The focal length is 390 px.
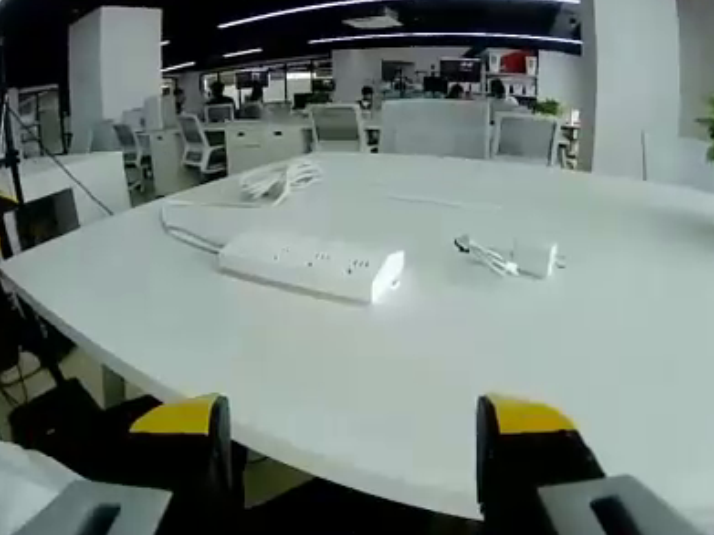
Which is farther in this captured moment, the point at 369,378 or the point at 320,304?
the point at 320,304

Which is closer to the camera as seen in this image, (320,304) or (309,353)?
(309,353)

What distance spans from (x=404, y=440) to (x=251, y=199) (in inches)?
24.67

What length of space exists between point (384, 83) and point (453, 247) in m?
5.132

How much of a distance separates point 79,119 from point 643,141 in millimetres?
5650

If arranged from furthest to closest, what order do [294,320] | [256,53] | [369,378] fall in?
[256,53] → [294,320] → [369,378]

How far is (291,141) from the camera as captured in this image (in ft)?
9.764

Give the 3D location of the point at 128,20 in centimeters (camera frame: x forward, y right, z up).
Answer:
(352.8, -295.2, 309.2)

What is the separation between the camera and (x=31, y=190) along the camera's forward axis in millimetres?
1427

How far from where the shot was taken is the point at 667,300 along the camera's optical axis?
0.335m

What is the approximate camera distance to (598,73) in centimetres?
209.1

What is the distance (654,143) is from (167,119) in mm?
4350

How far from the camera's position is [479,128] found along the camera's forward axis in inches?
54.14

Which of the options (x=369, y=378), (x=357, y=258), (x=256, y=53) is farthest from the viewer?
(x=256, y=53)

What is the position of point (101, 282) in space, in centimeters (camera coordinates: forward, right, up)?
(41.1, -32.3, -2.5)

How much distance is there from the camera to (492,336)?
1.030 feet

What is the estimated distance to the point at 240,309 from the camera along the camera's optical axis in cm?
36.5

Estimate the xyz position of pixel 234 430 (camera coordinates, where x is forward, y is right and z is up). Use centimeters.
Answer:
(22.9, -7.9, -10.8)

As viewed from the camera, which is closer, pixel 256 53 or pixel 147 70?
pixel 147 70

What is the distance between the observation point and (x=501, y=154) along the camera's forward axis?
232.9 centimetres

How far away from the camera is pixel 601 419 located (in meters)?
0.211

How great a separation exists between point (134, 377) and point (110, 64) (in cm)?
499.1

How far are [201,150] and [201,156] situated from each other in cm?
5.5
